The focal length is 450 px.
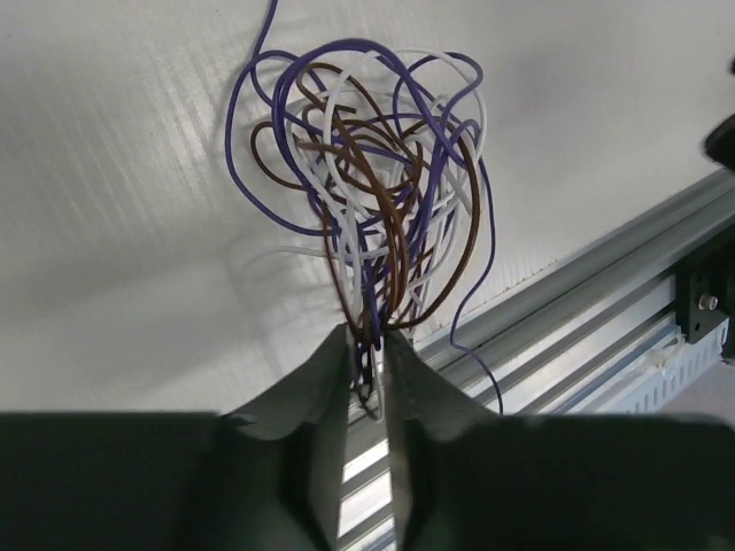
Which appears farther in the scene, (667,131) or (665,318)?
(665,318)

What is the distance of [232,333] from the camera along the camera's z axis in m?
0.175

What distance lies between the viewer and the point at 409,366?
102mm

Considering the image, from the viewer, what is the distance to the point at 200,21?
0.470ft

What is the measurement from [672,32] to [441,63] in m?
0.155

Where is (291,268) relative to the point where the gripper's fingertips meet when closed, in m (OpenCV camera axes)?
(-0.023, -0.025, 0.029)

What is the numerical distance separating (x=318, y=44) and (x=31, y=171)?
0.336 ft

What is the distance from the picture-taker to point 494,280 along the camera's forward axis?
8.98 inches

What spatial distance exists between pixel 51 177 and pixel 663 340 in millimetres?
374

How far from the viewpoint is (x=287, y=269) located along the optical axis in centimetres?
17.8

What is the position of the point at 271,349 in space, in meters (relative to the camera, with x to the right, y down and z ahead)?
(-0.034, 0.025, 0.184)

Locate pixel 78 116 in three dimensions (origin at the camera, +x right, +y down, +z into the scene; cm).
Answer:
(-8.3, -5.2, 13.6)

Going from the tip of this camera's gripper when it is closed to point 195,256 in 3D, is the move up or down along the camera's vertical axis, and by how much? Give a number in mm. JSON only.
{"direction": "up", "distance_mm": 28}

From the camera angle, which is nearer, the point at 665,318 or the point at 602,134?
the point at 602,134

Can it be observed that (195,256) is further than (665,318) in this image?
No

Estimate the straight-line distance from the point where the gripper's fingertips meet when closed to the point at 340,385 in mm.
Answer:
53

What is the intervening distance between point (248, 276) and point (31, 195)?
71 mm

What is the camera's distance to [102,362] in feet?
0.516

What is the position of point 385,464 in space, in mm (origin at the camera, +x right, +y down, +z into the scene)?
(16, 90, 229)

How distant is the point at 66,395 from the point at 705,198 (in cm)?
38.4

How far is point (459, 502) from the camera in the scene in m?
0.038

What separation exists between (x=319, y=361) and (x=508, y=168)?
153 millimetres

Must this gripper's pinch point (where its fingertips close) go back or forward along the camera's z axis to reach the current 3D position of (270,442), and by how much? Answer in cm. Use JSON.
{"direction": "back", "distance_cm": 11.0}

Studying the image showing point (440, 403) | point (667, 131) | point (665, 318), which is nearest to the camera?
point (440, 403)

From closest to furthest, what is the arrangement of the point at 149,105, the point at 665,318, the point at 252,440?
the point at 252,440, the point at 149,105, the point at 665,318

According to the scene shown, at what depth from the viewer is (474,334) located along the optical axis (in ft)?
0.764

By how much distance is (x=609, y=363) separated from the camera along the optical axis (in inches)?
11.60
